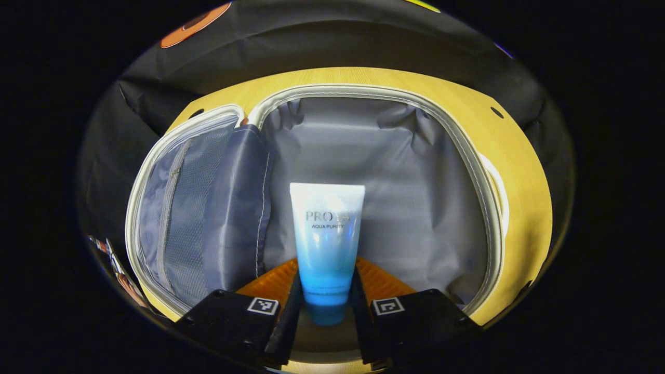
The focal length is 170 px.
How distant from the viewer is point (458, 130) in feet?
0.393

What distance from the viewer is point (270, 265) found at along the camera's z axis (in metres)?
0.131

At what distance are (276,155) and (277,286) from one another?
0.145 m

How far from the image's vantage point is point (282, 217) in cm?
15.3

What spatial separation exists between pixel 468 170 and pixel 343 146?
0.462 feet

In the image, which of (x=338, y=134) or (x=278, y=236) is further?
(x=338, y=134)

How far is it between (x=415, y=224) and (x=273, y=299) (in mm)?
146

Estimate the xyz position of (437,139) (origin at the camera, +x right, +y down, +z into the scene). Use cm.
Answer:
(12.0, -6.4, 15.1)

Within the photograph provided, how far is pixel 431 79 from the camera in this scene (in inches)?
11.69

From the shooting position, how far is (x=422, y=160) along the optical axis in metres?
0.173

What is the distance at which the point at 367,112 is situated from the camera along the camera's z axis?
0.592 feet

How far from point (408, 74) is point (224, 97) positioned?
490 mm

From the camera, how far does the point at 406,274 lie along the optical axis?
12.6cm

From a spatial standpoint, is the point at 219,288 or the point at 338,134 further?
the point at 338,134

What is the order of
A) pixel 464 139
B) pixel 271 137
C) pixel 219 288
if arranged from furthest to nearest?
pixel 271 137 > pixel 464 139 > pixel 219 288

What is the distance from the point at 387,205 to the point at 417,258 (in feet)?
0.233

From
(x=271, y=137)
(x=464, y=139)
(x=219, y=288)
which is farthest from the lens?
(x=271, y=137)

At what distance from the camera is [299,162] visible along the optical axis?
180 mm

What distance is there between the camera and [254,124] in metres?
0.132

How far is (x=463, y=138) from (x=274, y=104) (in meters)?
0.201

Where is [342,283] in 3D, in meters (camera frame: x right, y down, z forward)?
(0.007, 0.071, 0.092)

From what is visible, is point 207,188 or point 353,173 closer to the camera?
point 207,188

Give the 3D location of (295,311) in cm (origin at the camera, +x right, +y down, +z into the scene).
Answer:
(-2.1, 8.2, 6.9)
